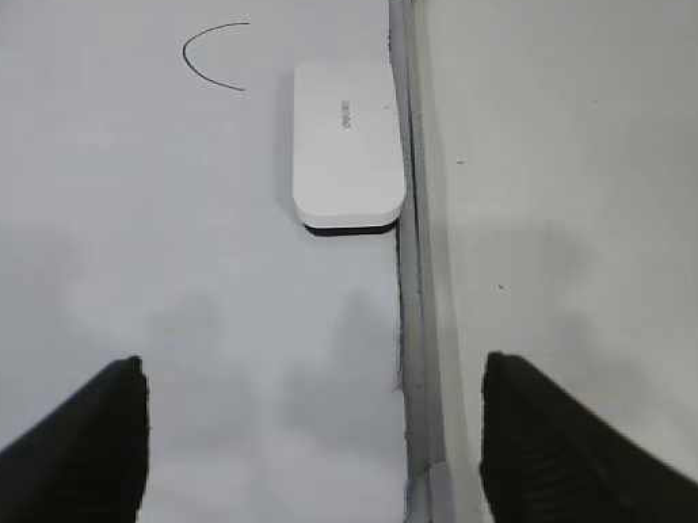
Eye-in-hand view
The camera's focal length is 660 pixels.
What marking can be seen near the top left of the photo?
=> There is a thin, dark curved line, open on its right side.
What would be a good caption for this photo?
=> A gripper hovers over a white board with an eraser and a curved pen stroke on it.
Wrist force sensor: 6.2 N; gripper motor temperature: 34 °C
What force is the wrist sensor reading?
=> 6.2 N
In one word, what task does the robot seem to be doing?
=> Erasing
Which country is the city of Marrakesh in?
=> Morocco
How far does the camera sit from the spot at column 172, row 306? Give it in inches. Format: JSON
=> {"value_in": 13.3}
